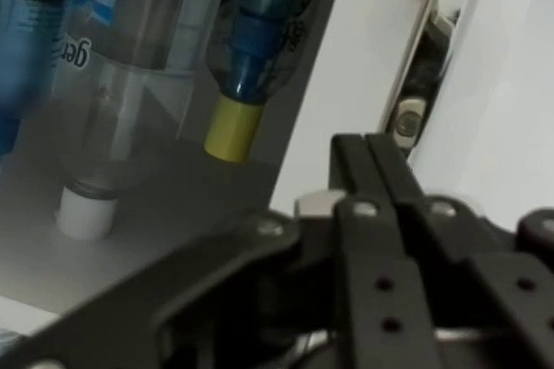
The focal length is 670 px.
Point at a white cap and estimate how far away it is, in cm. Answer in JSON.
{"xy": [86, 215], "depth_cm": 36.6}
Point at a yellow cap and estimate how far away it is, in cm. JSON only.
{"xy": [237, 116], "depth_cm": 34.4}
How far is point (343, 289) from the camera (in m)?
0.096
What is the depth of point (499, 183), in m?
0.224
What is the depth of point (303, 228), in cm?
12.8
